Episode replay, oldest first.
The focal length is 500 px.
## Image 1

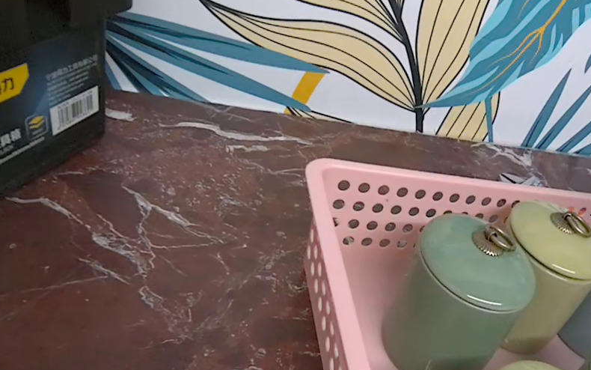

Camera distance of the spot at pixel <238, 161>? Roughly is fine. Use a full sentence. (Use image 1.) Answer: The depth of the spot at pixel <238, 161> is 47cm.
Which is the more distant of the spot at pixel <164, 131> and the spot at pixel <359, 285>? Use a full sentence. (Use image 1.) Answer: Of the spot at pixel <164, 131> and the spot at pixel <359, 285>, the one with the larger depth is the spot at pixel <164, 131>.
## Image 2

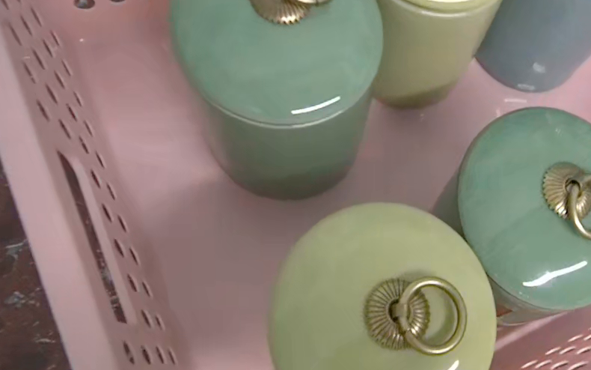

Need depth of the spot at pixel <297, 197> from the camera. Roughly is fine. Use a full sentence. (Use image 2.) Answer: The range from the camera to the spot at pixel <297, 197> is 27cm.
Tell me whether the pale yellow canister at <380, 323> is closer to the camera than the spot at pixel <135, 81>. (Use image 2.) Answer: Yes
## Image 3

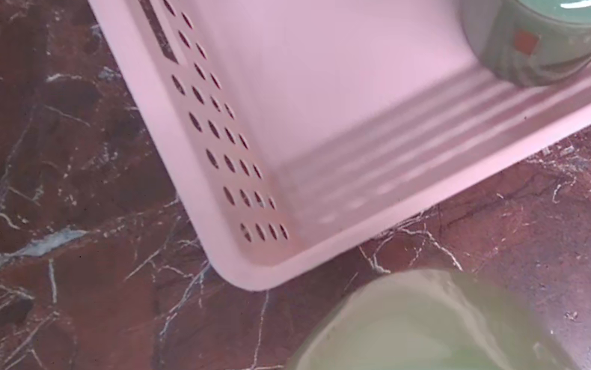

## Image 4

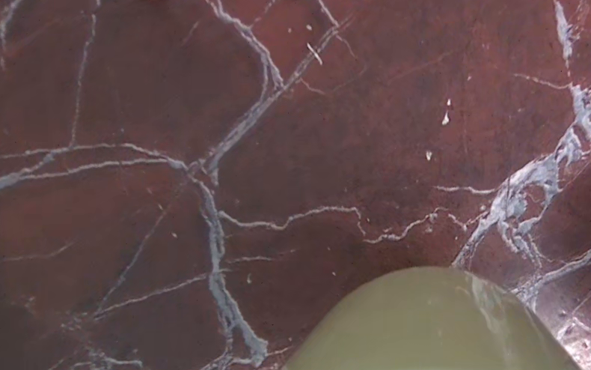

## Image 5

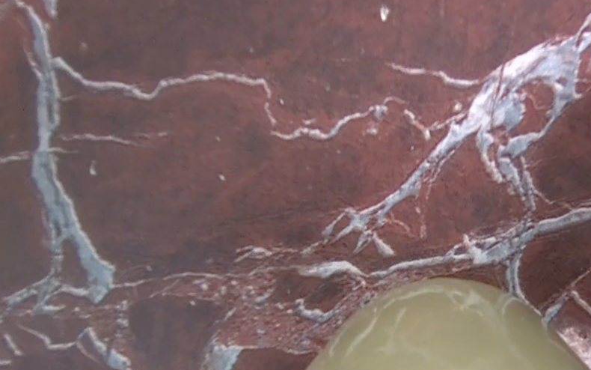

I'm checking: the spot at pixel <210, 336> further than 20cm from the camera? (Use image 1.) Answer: Yes
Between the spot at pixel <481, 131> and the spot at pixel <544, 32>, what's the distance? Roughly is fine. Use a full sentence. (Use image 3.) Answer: Taking depth into account, the spot at pixel <481, 131> and the spot at pixel <544, 32> are 8cm apart.
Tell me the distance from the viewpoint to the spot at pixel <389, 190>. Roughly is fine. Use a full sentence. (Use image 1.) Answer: Seen from the camera, the spot at pixel <389, 190> lies at a depth of 36cm.
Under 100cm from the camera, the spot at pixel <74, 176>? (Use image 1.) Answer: Yes
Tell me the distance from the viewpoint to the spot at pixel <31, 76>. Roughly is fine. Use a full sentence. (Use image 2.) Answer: The spot at pixel <31, 76> appears at a camera distance of 23cm.
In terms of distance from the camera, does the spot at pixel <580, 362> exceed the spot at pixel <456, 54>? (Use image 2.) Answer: No
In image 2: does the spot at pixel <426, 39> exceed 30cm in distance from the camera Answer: No
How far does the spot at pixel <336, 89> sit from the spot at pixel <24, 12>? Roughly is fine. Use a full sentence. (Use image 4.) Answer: Going straight from the spot at pixel <24, 12> to the spot at pixel <336, 89> covers 13cm.
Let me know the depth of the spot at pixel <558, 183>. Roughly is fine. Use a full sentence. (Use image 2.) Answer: From the lens, the spot at pixel <558, 183> is about 17cm away.
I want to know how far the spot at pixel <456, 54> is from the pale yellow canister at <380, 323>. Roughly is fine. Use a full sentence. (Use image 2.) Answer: The distance separating the spot at pixel <456, 54> and the pale yellow canister at <380, 323> is roughly 15cm.
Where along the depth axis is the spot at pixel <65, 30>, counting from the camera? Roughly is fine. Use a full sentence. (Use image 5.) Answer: The spot at pixel <65, 30> sits 17cm from the camera.
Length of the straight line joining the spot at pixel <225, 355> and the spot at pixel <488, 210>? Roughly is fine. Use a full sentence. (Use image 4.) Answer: A straight line from the spot at pixel <225, 355> to the spot at pixel <488, 210> would be 13cm long.
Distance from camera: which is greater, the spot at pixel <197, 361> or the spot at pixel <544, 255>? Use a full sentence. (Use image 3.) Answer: When the spot at pixel <197, 361> and the spot at pixel <544, 255> are compared by camera distance, the farther is the spot at pixel <197, 361>.
